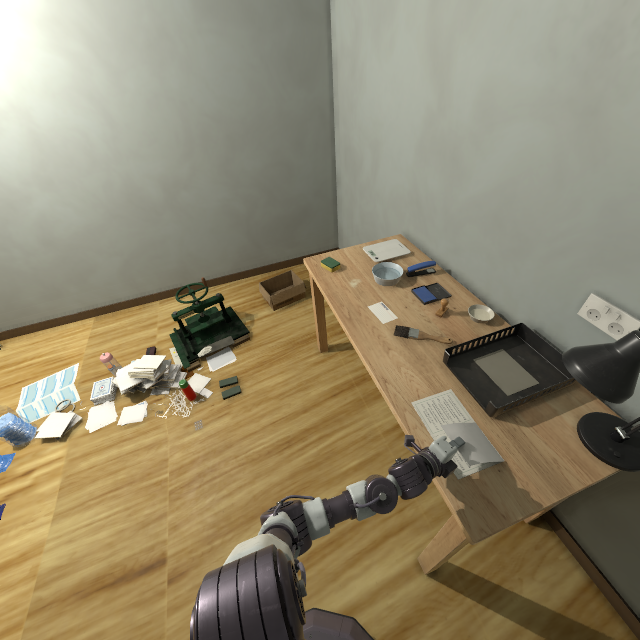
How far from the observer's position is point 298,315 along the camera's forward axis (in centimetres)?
248.0

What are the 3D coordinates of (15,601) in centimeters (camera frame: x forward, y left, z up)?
(129.5, 130.1, -120.2)

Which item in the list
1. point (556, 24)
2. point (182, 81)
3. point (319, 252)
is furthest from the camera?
point (319, 252)

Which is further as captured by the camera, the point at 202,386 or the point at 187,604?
the point at 202,386

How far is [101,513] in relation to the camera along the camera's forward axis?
1.52 metres

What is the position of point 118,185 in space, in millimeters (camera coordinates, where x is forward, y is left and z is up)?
(2119, 1408, 940)

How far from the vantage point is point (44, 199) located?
2.03 m

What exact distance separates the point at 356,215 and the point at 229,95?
1.18 meters

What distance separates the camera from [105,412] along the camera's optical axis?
6.359ft

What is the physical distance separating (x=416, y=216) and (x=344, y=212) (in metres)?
1.10

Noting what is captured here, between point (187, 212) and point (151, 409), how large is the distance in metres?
1.48

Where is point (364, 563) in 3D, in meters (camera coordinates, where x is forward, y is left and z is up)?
(1.303, -0.191, -1.046)

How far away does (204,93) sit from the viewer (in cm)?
196.1

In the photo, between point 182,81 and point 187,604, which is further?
point 182,81

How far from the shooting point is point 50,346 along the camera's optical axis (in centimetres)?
242.7

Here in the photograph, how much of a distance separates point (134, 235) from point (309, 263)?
1.59 metres

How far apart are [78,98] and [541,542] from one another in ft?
10.89

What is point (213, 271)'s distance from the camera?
2.77m

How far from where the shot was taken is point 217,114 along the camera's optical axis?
2052 millimetres

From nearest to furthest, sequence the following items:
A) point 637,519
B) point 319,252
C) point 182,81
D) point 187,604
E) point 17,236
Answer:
1. point 637,519
2. point 187,604
3. point 182,81
4. point 17,236
5. point 319,252

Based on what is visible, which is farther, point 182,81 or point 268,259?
point 268,259

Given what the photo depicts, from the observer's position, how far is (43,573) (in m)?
1.36

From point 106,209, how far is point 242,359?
146.0cm
